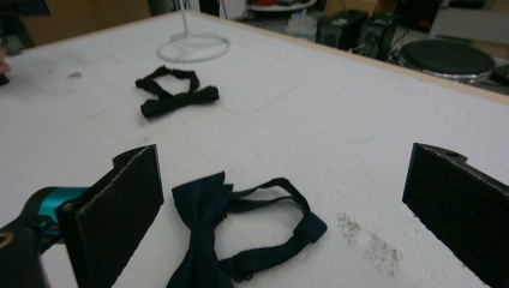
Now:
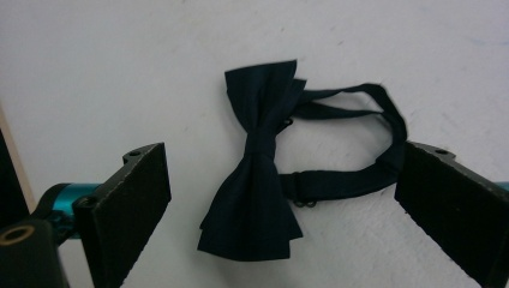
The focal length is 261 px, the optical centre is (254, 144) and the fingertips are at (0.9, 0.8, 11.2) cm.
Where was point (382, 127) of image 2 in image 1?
[294, 207]
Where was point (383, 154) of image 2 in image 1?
[297, 226]
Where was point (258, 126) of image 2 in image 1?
[199, 222]
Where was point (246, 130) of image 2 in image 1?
[190, 227]
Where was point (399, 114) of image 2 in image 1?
[301, 195]
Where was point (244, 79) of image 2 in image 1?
[186, 191]
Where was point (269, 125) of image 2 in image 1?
[207, 219]
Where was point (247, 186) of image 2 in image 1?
[193, 269]
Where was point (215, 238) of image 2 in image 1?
out of view
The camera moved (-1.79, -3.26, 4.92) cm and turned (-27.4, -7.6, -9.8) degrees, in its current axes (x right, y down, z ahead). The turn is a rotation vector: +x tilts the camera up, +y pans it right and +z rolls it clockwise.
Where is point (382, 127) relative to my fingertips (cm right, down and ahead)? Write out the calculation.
Match in image 1: (294, 207)
Lens distortion: small
With the camera's turn undone = (294, 207) rotated by (27.4, 7.6, 9.8) degrees = (330, 89)
Shift in x = 330 - 382 = -52 px
Pixels from centre = 330 - 254 = 76 px
Depth = (focal length * move right - pixels from centre * move ahead) / shift = (261 * (-1.79) - 76 * 4.92) / (-52) = (-467.19 - 373.92) / (-52) = -841.11 / (-52) = 16.2 cm
Right of the camera = (x - centre x) * depth / focal length = (382 - 254) * 16.2 / 261 = 7.9 cm
Down from the camera = (y - centre y) * depth / focal length = (127 - 144) * 16.2 / 261 = -1.1 cm
From the fingertips = (right, down, depth) - fingertips = (7.9, -1.1, 16.2) - (0.9, 0.8, 11.2) = (7.0, -1.9, 5.0) cm
Would closing now pinch that exact spot? no
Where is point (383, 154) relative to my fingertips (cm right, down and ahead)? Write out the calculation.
Match in image 1: (297, 226)
Lens distortion: small
With the camera's turn undone = (297, 226) rotated by (27.4, 7.6, 9.8) degrees = (328, 108)
Shift in x = 328 - 383 = -55 px
Pixels from centre = 328 - 254 = 74 px
Depth = (focal length * move right - pixels from centre * move ahead) / shift = (261 * (-1.79) - 74 * 4.92) / (-55) = (-467.19 - 364.08) / (-55) = -831.27 / (-55) = 15.1 cm
Right of the camera = (x - centre x) * depth / focal length = (383 - 254) * 15.1 / 261 = 7.5 cm
Down from the camera = (y - centre y) * depth / focal length = (154 - 144) * 15.1 / 261 = 0.6 cm
From the fingertips = (right, down, depth) - fingertips = (7.5, 0.6, 15.1) - (0.9, 0.8, 11.2) = (6.6, -0.2, 3.9) cm
Would closing now pinch that exact spot? no
